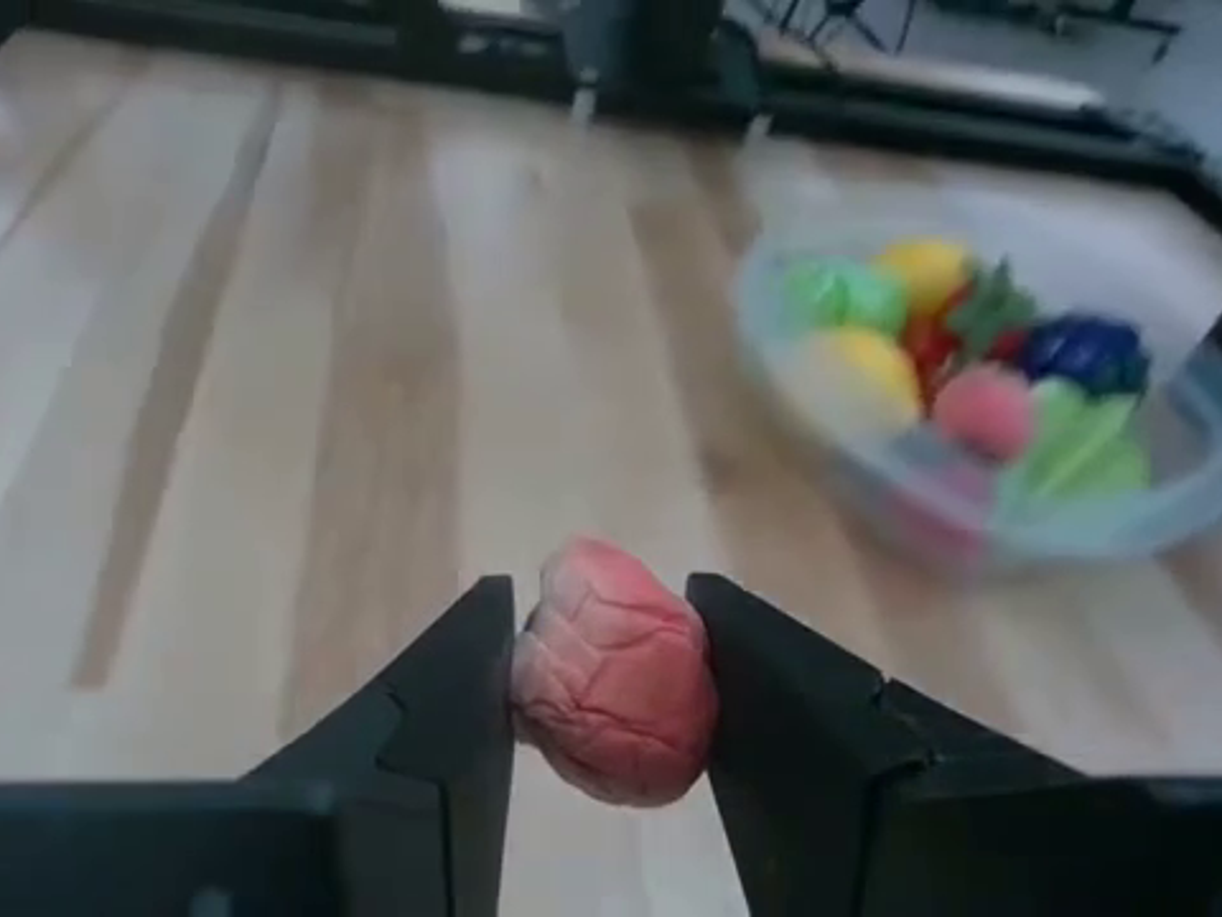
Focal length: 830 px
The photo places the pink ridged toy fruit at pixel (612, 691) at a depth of 89 millimetres.
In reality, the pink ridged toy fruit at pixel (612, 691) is 23 millimetres wide.
